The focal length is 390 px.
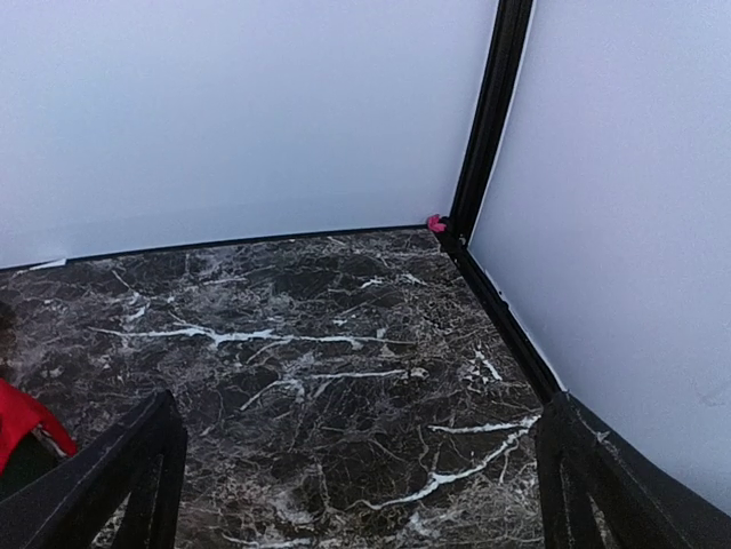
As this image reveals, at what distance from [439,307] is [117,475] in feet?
1.241

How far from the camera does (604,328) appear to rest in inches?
13.02

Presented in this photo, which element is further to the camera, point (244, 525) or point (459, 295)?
point (459, 295)

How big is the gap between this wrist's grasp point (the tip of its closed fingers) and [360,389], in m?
0.257

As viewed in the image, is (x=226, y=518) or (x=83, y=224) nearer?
(x=226, y=518)

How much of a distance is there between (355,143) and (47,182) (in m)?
0.387

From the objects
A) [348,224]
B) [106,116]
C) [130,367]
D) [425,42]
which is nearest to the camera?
[130,367]

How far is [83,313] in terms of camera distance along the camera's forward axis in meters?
0.351

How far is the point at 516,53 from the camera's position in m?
0.394

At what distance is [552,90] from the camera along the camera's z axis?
369 mm

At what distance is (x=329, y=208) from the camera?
50.9cm

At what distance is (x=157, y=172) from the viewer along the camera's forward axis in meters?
0.408

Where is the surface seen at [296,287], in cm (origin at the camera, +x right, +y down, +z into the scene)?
(-6.2, 1.3, 41.5)

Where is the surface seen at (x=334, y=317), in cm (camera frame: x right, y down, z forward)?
(-2.0, 4.2, 38.9)

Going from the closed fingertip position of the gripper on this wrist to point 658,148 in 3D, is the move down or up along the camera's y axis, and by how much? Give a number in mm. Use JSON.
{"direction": "up", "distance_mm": 140}

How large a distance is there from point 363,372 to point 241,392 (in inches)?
4.28

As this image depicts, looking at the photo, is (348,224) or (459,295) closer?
(459,295)

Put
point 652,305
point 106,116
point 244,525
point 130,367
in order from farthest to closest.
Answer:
point 106,116, point 130,367, point 652,305, point 244,525

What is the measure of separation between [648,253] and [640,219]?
32mm

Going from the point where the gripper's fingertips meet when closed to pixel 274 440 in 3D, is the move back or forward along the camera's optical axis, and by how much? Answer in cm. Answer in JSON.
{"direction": "forward", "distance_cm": 20.3}

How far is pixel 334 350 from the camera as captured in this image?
1.174 feet

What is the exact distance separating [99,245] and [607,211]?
59.3 centimetres

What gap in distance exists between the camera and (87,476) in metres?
0.054

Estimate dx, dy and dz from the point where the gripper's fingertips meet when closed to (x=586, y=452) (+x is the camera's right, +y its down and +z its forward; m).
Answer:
(0.047, 0.007, -0.014)

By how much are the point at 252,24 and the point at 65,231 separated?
34.6 cm

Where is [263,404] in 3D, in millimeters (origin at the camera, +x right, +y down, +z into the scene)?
(-76, 107, 307)

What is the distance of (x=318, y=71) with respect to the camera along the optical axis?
1.271 feet
